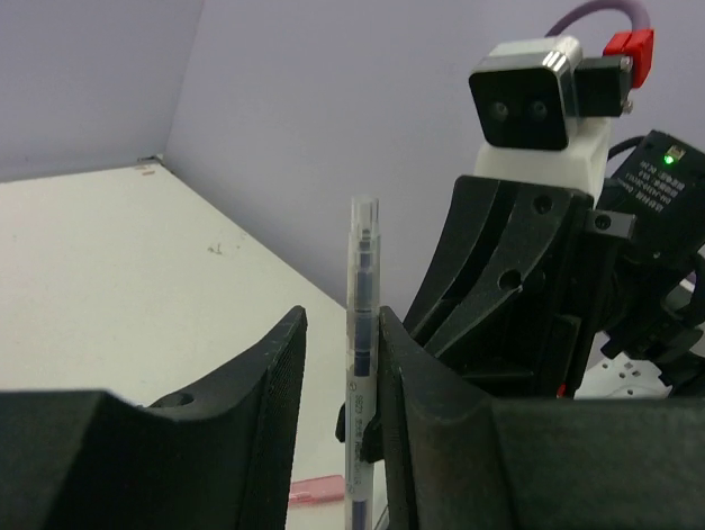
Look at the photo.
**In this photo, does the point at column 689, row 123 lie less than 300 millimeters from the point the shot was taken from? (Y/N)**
N

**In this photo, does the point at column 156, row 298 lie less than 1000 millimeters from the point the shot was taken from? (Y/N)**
Y

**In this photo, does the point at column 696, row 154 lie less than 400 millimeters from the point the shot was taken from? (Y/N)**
Y

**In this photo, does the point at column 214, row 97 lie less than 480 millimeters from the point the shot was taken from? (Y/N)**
N

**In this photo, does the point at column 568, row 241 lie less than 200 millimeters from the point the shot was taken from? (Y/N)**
Y

